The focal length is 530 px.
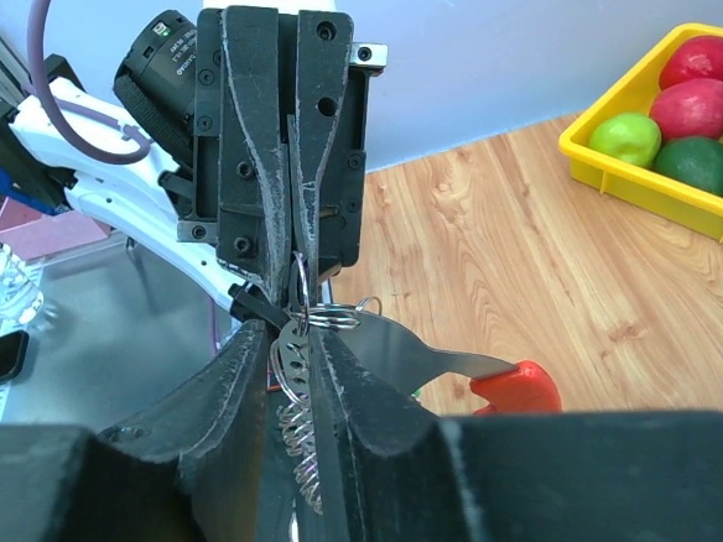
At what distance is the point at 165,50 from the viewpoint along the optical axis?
0.263 m

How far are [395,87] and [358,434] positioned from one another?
2.320ft

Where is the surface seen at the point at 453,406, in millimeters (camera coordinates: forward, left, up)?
(542, -89, -134)

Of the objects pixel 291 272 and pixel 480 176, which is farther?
pixel 480 176

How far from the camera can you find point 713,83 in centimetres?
60.9

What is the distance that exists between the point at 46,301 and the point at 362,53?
734mm

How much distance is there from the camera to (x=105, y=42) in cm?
59.9

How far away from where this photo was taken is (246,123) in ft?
0.595

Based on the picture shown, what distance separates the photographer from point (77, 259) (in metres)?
0.801

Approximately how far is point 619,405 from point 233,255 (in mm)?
432

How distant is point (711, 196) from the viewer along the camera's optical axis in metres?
0.545

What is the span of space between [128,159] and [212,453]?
1.197ft

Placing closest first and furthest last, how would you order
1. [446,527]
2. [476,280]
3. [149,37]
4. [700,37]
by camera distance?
[446,527] → [149,37] → [476,280] → [700,37]

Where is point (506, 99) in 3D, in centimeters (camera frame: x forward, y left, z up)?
(76.9, -20.0, 23.9)

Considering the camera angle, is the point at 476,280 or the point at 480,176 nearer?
the point at 476,280

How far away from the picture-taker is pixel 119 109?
40.1 centimetres

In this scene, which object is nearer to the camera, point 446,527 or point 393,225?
point 446,527

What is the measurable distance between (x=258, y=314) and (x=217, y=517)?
16.40 inches

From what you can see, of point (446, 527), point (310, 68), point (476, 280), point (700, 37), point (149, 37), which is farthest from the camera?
point (700, 37)

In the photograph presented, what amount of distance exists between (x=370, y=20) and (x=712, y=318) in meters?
0.483

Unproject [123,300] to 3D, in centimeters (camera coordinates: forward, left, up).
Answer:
(72.7, 34.2, -4.2)

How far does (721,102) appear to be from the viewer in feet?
1.978

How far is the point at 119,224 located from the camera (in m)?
0.490
